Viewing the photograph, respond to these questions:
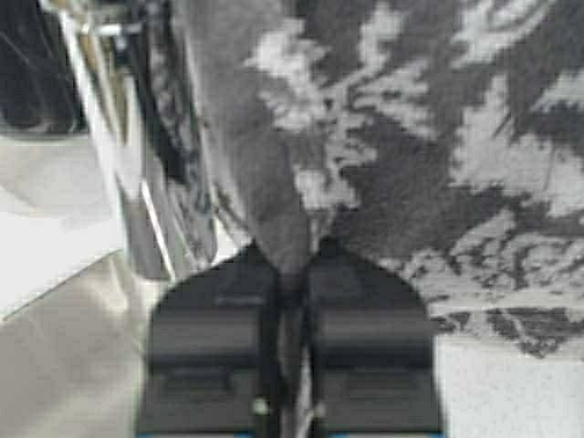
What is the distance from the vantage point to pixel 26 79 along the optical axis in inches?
12.23

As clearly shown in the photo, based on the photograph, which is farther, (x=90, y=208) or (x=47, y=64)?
(x=90, y=208)

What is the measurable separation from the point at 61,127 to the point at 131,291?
0.390ft

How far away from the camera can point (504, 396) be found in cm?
30.9

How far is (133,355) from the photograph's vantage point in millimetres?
428

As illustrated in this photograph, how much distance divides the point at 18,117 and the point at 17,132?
1.2 centimetres

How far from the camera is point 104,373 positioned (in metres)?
0.43

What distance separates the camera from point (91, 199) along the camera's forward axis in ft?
1.44

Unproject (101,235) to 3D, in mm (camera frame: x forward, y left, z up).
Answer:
(413, 149, -20)

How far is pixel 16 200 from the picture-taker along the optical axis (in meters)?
0.43

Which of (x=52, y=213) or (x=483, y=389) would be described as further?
(x=52, y=213)

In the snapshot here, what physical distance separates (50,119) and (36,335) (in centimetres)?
14.7

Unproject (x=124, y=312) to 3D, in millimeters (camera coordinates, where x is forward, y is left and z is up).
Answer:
(401, 129, -72)

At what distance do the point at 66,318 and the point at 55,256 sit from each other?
43 millimetres

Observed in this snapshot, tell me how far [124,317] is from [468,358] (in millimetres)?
230

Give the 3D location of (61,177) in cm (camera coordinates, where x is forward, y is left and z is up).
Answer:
(45.4, 19.5, 2.4)

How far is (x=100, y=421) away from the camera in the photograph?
1.429ft

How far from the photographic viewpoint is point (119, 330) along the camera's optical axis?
0.41m

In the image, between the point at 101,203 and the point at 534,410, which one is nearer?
the point at 534,410

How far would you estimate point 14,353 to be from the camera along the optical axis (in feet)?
1.23

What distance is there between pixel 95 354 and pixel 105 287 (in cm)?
5.9
